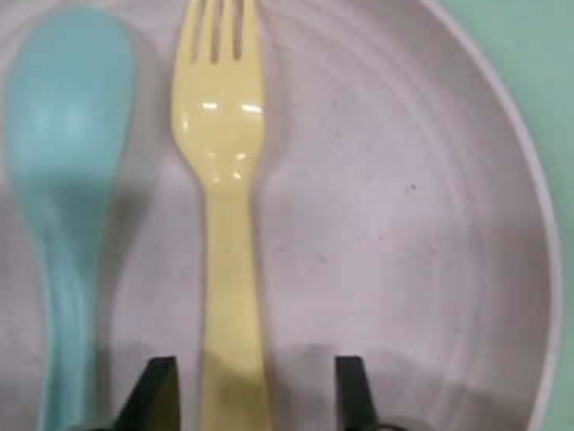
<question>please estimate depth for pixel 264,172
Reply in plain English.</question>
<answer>Depth: 17.0 cm.</answer>
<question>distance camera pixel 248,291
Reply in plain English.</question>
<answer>Pixel 248,291 sits about 16.8 cm away.</answer>
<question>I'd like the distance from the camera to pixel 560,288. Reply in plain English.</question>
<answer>The camera is 14.6 cm from pixel 560,288.</answer>
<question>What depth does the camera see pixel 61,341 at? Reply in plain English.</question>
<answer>The camera is 17.2 cm from pixel 61,341.</answer>
